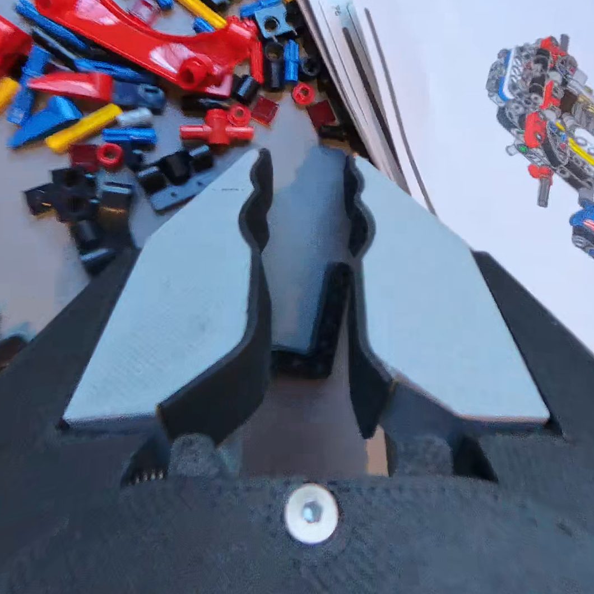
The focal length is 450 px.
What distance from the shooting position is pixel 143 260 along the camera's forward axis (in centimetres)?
9.3

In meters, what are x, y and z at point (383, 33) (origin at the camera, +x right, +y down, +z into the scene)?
(0.028, -0.085, 0.130)

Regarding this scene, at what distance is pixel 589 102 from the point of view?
152mm

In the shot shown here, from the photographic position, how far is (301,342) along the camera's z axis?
0.532ft

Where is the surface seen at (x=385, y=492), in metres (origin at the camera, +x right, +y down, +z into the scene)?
(0.010, 0.021, 0.057)

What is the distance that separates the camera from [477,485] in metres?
0.06

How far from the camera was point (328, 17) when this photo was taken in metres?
0.13

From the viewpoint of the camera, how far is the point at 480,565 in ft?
0.17

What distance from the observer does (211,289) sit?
87 millimetres

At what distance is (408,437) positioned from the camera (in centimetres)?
7.6

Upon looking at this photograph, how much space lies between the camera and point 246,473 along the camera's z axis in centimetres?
16.5
